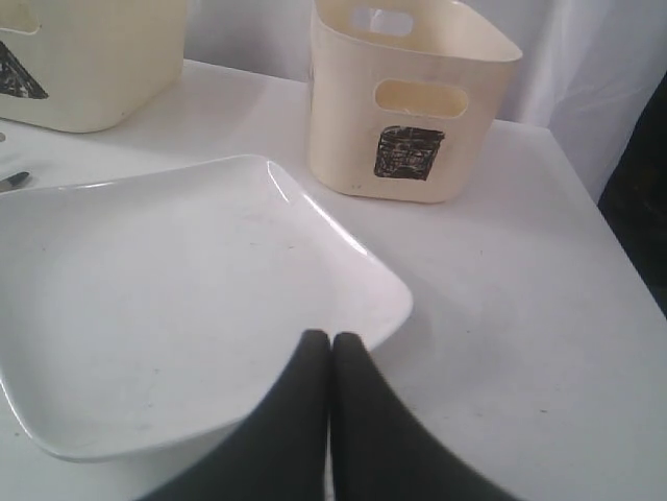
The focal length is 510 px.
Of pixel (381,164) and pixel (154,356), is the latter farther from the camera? No.
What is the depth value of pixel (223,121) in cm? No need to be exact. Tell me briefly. I'd say 60cm.
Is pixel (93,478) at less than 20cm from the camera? No.
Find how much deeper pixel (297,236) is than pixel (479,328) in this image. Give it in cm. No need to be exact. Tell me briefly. Depth difference is 6cm.
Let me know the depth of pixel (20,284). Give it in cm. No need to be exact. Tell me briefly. About 35cm from the camera.
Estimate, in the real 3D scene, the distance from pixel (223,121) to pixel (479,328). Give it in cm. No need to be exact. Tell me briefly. 38cm
